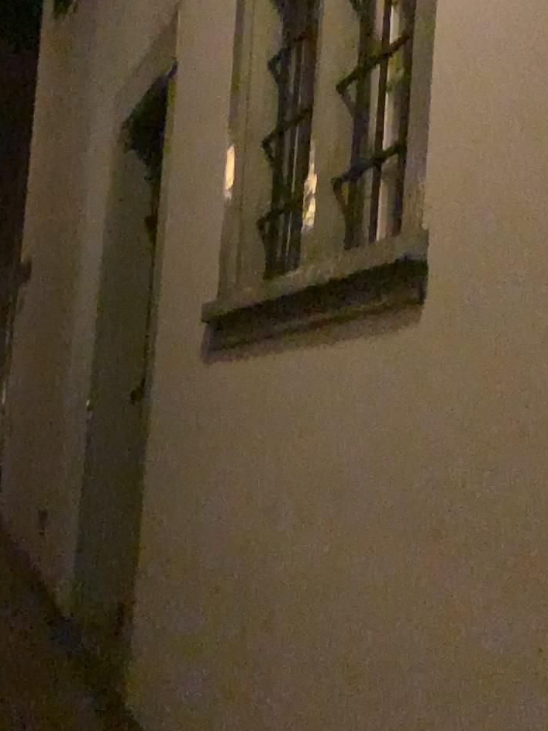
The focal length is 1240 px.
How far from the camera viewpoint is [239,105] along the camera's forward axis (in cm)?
450

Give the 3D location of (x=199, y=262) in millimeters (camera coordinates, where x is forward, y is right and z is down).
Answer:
(4806, -290, -401)

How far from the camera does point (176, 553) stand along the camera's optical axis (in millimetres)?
4645

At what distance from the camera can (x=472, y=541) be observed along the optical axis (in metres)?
2.32

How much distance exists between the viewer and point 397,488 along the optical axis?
2686mm

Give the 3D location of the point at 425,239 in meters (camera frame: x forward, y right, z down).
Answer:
(2.65, 0.33, -0.27)

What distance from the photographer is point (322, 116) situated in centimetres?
371

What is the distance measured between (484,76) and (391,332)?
2.07 ft

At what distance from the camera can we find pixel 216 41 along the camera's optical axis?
15.7 ft

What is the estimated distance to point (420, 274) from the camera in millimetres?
2665

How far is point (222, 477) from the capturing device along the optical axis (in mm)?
4105

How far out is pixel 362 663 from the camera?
2778 mm

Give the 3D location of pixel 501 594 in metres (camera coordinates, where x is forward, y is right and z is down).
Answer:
(2.19, 0.40, 0.40)
